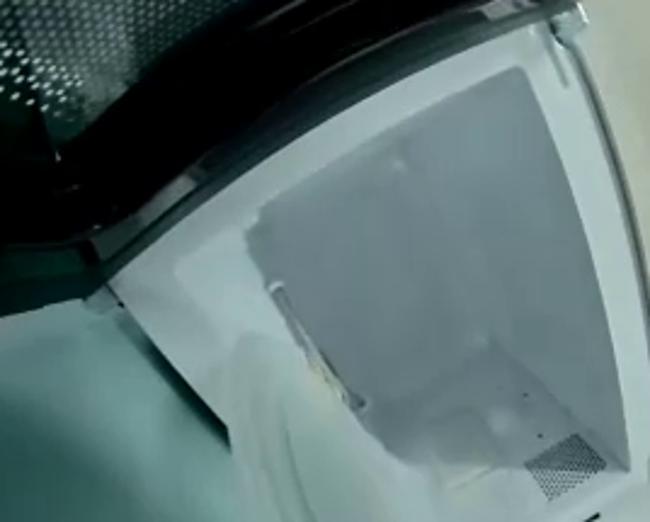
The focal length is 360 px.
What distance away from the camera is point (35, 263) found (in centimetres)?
10.0

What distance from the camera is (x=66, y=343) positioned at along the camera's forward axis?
5.28 inches

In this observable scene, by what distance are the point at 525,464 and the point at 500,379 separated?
0.411 feet

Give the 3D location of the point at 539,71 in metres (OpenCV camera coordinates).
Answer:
(0.090, -0.088, 0.145)

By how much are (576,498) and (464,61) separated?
0.936ft

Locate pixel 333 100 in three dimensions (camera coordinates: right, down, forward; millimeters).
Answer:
(2, -54, 125)

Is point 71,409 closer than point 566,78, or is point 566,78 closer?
point 71,409

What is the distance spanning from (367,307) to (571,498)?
295 millimetres

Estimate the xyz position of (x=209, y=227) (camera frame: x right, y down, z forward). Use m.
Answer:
(-0.048, -0.015, 0.155)

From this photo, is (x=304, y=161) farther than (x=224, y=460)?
No

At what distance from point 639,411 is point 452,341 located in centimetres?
27.0

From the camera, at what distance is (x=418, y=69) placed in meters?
0.134

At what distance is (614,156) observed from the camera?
14.9cm

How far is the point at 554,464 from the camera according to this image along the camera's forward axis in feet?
0.753

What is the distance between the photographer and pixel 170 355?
16.5 cm

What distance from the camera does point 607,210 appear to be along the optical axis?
0.504ft

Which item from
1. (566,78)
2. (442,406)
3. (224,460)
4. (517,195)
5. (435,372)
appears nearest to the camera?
(566,78)

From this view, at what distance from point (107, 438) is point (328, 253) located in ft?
1.054

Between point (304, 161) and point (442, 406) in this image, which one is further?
point (442, 406)

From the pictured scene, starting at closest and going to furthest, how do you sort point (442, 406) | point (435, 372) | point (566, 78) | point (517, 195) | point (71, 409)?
point (71, 409), point (566, 78), point (517, 195), point (442, 406), point (435, 372)

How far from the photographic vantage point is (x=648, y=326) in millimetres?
163

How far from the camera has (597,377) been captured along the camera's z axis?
0.649ft

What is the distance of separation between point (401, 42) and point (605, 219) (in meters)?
0.130
